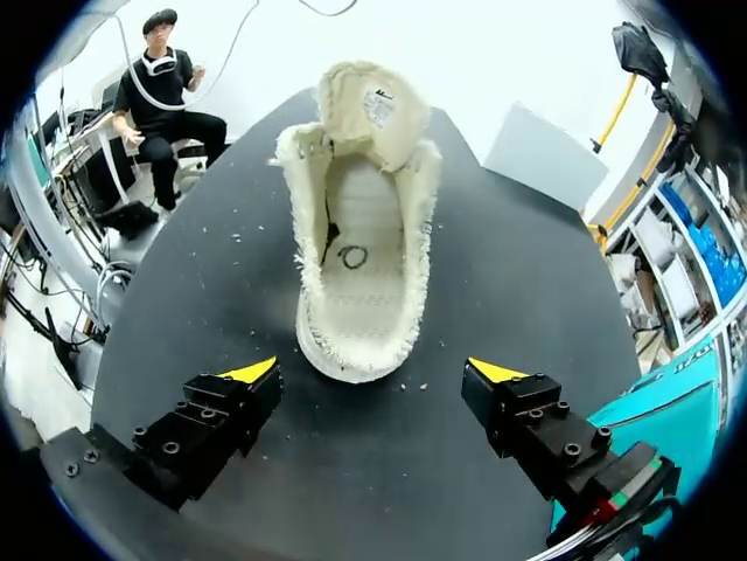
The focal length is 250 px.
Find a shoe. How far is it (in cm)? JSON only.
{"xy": [358, 223], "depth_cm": 20.6}
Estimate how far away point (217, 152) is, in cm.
111.0
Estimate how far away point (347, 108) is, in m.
0.153
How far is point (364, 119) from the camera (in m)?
0.166
